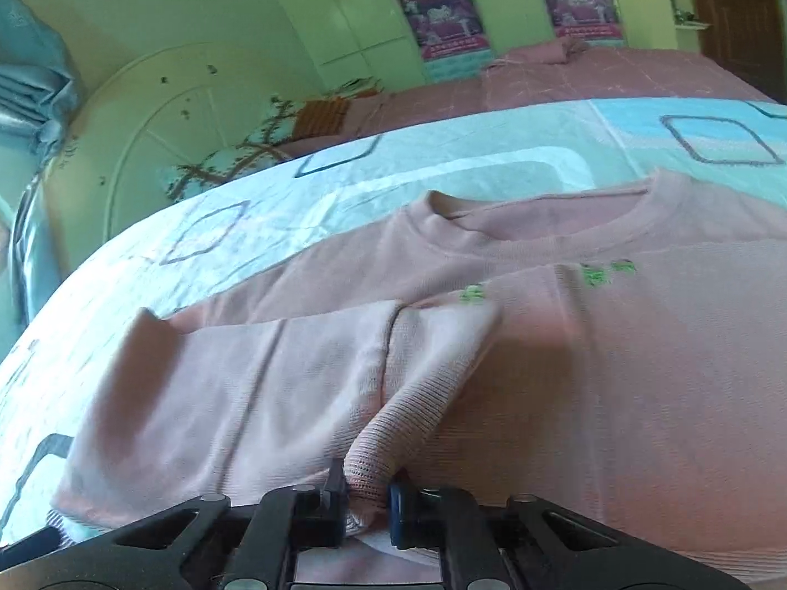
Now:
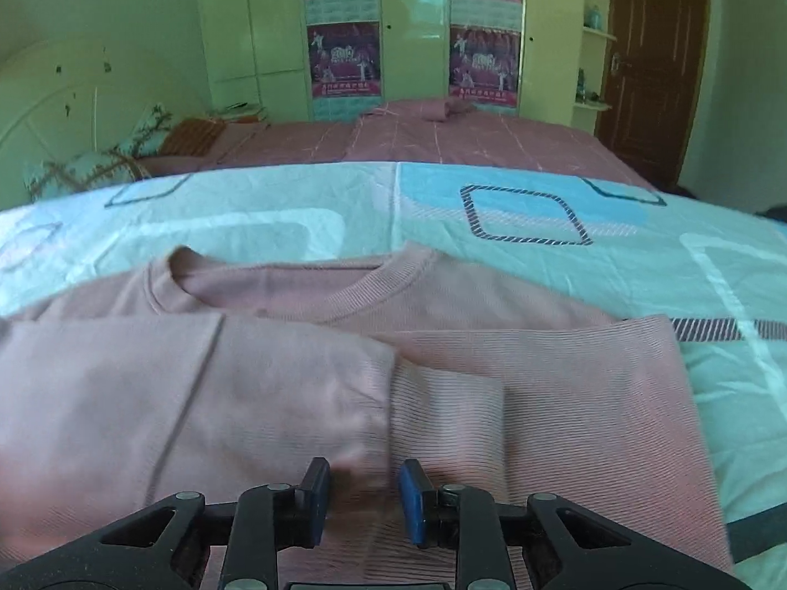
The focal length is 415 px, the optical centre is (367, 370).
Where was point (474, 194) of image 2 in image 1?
[673, 123]
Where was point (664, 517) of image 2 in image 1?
out of view
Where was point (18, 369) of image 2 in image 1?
[275, 333]
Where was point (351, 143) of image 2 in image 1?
[485, 96]
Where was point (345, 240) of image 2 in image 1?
[592, 171]
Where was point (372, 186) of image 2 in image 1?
[582, 123]
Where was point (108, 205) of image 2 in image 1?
[298, 175]
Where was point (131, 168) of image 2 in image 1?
[272, 155]
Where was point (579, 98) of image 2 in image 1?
[677, 20]
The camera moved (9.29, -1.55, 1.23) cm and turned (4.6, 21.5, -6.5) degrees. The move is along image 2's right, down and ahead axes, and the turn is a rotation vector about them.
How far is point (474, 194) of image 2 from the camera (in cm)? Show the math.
Same point in image 1: (673, 123)
Lens distortion: too large to triangulate
Depth by eye ~ 34.8 cm
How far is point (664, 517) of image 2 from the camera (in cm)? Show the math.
Same point in image 1: out of view, so can't triangulate
Depth by eye ~ 13.6 cm
